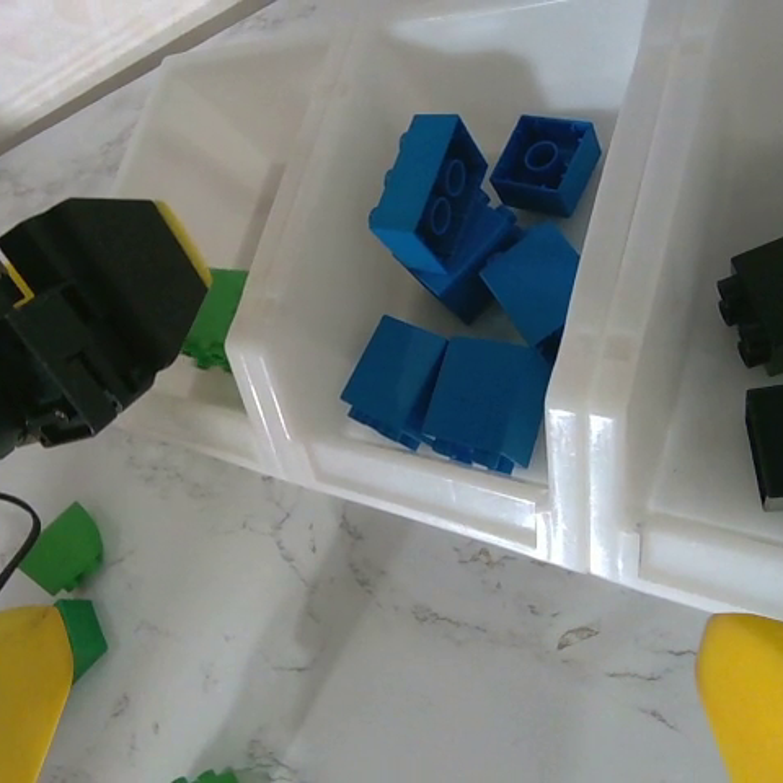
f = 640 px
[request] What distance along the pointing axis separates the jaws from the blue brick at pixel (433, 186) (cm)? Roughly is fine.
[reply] I'd say 17 centimeters.
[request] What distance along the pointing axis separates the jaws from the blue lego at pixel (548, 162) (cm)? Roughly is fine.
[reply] I'd say 21 centimeters.
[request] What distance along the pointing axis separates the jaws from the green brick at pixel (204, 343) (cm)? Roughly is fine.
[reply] I'd say 22 centimeters.
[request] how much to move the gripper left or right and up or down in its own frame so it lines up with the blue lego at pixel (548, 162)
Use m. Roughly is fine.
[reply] The in-plane displacement from the gripper axis to the blue lego at pixel (548, 162) amounts to 0.07 meters to the right and 0.05 meters up.
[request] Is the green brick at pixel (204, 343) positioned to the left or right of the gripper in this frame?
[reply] Left.
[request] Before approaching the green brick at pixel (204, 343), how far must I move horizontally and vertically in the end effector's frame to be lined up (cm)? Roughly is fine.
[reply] It's 9 centimeters to the left and 3 centimeters down in the gripper's frame.
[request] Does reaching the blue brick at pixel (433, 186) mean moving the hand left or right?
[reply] Going by the photo, right.
